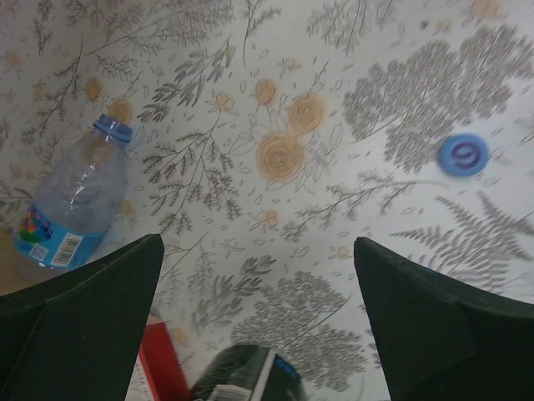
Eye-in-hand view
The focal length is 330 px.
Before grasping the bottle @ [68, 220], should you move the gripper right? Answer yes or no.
no
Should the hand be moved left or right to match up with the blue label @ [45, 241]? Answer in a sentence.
Measured against the claw, the blue label @ [45, 241] lies left.
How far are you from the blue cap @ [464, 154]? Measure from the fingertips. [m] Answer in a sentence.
Measured at the fingertips, my distance to the blue cap @ [464, 154] is 0.174 meters.
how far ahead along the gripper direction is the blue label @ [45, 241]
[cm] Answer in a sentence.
Looking down the gripper's axis, the fingertips are behind the blue label @ [45, 241] by 6.7 centimeters.
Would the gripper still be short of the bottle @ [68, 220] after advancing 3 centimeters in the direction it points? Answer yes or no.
yes
